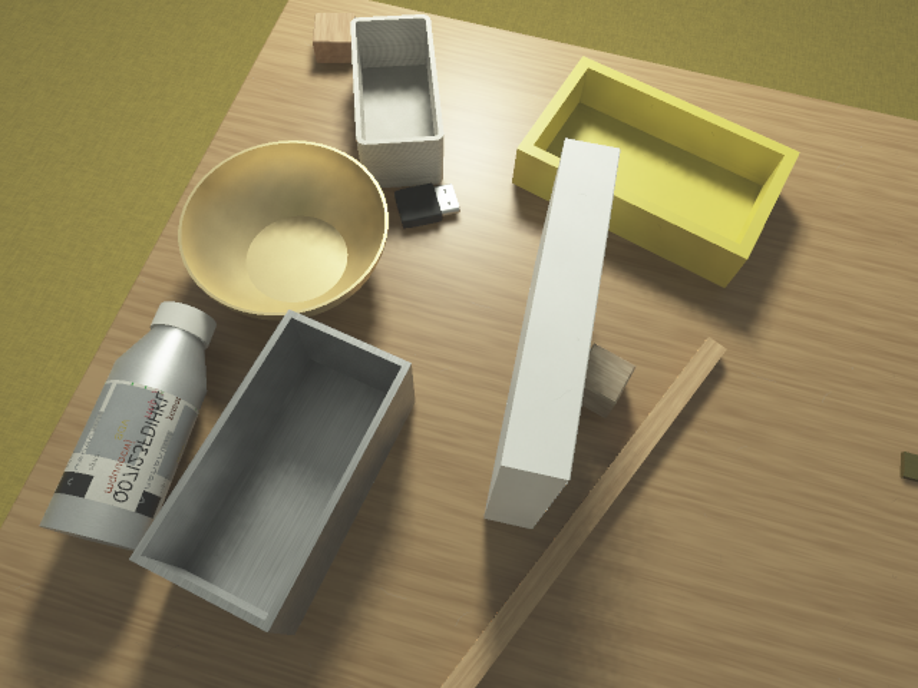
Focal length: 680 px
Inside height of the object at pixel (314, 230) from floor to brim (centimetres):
3.6 cm
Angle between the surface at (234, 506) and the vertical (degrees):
90 deg
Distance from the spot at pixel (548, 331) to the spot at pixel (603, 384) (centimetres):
9.4 cm
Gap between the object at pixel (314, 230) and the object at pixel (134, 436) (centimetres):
0.8 cm
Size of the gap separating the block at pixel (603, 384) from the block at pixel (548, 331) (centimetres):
0.5 cm
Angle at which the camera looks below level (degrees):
66 deg
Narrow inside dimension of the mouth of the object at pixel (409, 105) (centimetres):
4.4 cm
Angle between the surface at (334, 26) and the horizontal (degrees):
0 deg
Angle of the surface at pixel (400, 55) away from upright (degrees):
0 deg
